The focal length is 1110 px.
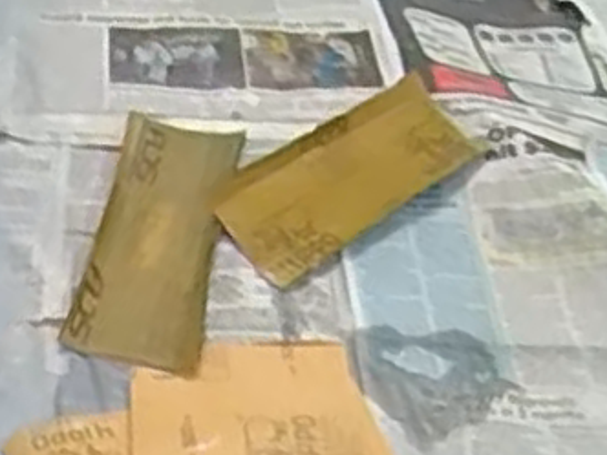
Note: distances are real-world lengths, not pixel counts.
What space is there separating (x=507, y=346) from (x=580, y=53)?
37.6cm

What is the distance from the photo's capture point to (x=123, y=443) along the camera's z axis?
64.8cm

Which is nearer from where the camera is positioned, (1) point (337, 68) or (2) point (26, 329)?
(2) point (26, 329)

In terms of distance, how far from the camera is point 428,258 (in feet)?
2.692

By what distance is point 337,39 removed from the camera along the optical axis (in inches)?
38.17

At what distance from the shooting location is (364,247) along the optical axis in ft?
2.642

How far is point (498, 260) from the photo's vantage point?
835 millimetres

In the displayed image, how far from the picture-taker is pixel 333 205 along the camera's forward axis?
2.685ft

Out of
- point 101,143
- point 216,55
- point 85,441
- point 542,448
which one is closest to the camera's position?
point 85,441

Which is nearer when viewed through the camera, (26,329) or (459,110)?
(26,329)

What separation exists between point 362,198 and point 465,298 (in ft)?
0.345

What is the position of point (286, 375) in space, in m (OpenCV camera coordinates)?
(-0.012, 0.095, 0.715)

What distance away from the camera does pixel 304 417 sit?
2.227 feet

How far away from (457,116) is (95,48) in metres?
0.293

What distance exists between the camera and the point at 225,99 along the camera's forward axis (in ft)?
2.913

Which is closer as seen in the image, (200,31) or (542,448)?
(542,448)

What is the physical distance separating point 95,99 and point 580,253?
0.379 meters

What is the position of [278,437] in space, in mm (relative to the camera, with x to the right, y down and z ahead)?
(-15, 126, 665)

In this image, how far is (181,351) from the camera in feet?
2.329

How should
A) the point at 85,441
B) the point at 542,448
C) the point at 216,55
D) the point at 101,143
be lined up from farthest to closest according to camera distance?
the point at 216,55, the point at 101,143, the point at 542,448, the point at 85,441

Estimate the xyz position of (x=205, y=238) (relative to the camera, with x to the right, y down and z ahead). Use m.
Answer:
(-0.068, 0.008, 0.770)

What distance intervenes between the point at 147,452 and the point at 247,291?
15.0 cm

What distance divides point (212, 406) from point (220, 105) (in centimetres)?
29.0
